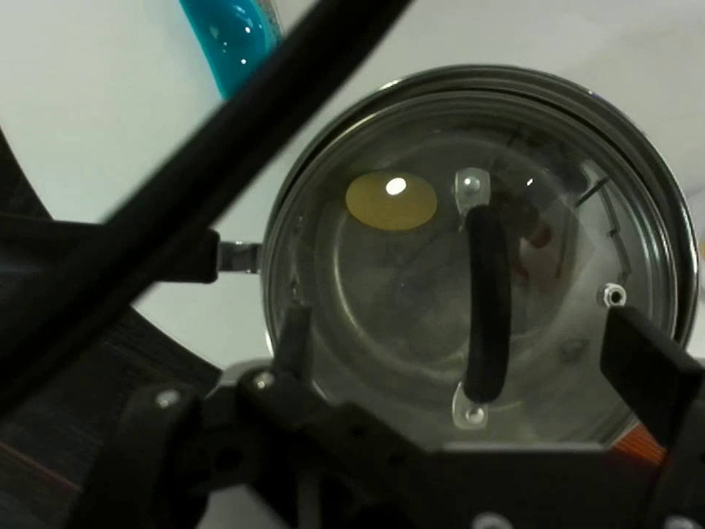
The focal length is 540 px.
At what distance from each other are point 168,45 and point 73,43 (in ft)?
0.199

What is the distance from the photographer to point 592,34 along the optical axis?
0.976ft

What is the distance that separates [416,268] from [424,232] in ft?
0.072

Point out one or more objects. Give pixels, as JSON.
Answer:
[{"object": "long pan handle", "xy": [195, 257]}, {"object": "glass lid", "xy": [387, 308]}, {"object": "black lid handle", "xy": [490, 308]}]

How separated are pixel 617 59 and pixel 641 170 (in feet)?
0.359

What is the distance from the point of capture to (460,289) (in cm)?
30.3

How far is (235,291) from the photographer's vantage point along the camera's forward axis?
0.337 m

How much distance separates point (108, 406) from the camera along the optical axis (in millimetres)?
1163

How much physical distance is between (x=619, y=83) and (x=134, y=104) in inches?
11.16

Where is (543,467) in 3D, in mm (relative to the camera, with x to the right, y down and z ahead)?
(33, 35, 92)

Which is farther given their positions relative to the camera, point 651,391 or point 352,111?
point 352,111

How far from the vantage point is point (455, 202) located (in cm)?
28.6

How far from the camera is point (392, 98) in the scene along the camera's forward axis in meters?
0.229

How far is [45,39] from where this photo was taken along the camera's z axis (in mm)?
332

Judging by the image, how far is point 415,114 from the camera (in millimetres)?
244

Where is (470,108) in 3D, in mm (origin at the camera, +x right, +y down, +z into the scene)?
(53, -70, 242)

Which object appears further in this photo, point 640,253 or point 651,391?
point 640,253

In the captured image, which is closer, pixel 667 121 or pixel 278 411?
pixel 278 411
